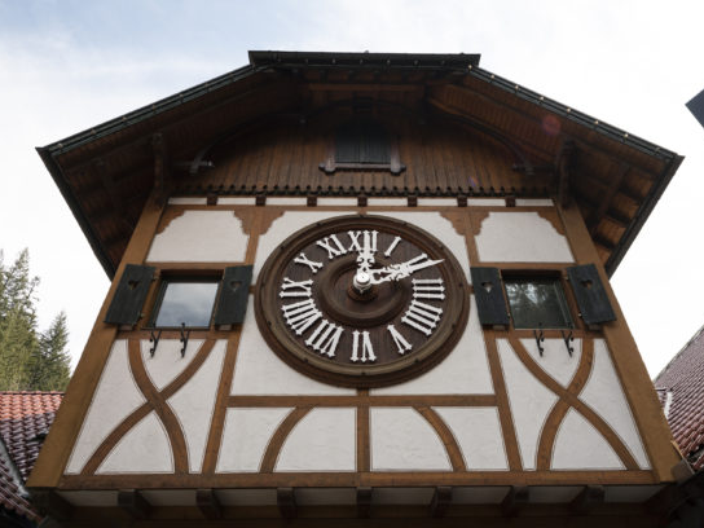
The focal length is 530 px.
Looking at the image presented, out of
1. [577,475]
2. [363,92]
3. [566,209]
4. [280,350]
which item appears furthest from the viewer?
[363,92]

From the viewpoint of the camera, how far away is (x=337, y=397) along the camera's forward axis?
553cm

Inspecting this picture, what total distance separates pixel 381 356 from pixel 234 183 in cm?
358

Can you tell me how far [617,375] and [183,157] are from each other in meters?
6.69

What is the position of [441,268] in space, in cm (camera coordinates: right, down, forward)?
(115, 6, 673)

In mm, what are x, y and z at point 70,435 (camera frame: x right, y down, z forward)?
(-2723, 1661, 5252)

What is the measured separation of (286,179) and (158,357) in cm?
325

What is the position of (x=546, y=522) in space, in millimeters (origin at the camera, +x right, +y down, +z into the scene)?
(1894, 2508, 5070)

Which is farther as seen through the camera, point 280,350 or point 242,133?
point 242,133

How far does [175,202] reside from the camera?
7.62 m

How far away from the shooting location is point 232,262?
6828 mm

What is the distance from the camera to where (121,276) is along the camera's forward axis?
6593 mm

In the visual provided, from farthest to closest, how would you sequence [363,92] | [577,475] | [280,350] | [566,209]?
[363,92], [566,209], [280,350], [577,475]

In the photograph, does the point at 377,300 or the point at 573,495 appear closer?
the point at 573,495

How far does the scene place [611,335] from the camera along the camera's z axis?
5.93 metres

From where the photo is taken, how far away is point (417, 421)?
5.33m

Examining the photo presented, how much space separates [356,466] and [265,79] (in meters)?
6.03

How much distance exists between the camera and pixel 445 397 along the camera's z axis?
550 centimetres

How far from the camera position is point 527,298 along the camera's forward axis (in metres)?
6.51

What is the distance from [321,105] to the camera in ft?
29.6

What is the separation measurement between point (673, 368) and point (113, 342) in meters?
11.7

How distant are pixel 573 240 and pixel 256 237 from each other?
4.23 metres
